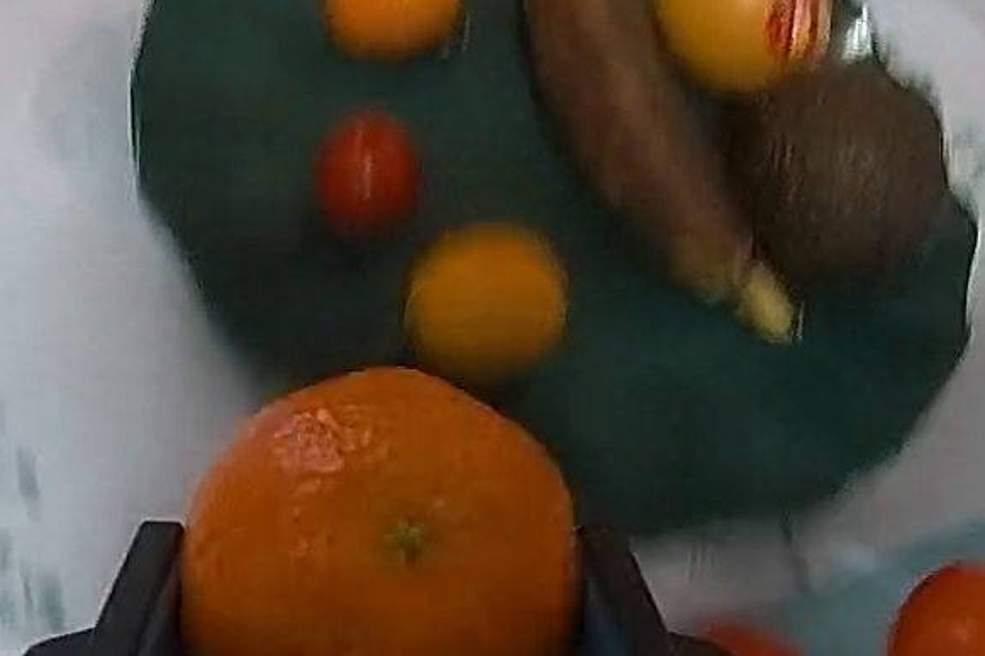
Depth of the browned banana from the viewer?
0.249 metres.
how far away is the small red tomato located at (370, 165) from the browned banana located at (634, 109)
0.067 metres.
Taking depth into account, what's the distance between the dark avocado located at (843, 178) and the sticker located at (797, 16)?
0.068 metres.
